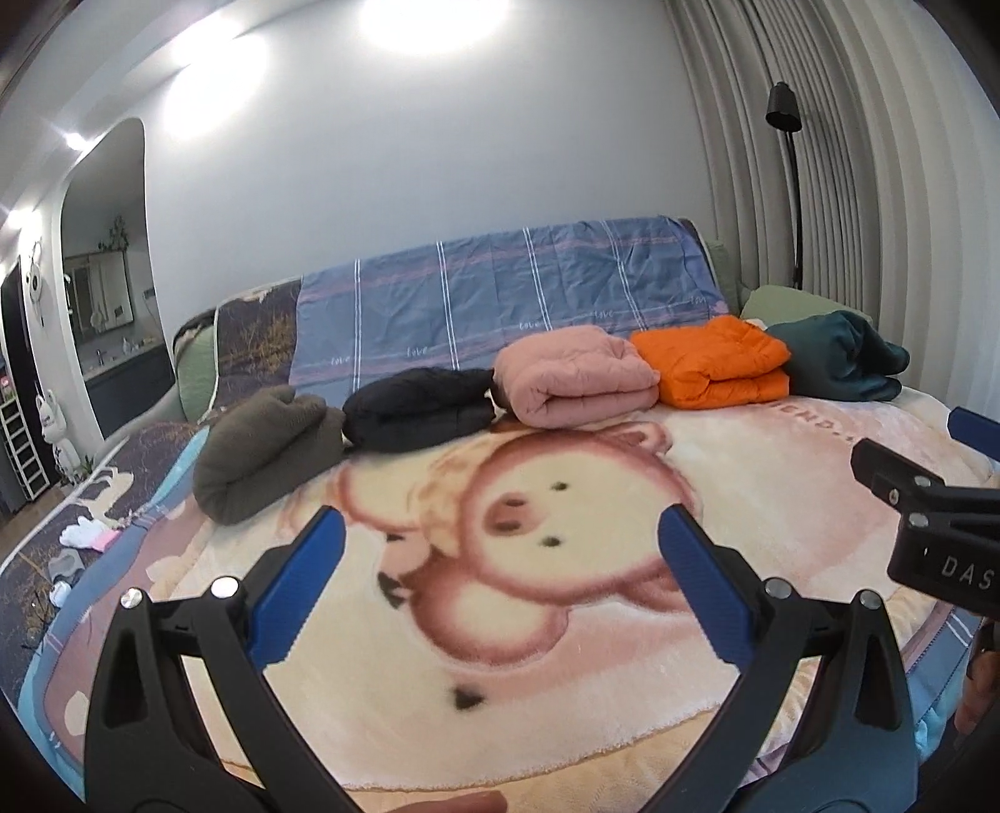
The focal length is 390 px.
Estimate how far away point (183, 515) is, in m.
0.48
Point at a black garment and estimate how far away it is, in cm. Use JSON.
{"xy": [422, 408], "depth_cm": 58.0}
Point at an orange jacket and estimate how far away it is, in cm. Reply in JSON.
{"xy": [724, 363], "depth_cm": 47.4}
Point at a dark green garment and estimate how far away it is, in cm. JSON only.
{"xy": [824, 365], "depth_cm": 41.9}
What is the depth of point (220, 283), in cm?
124.6
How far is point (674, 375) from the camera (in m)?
0.49
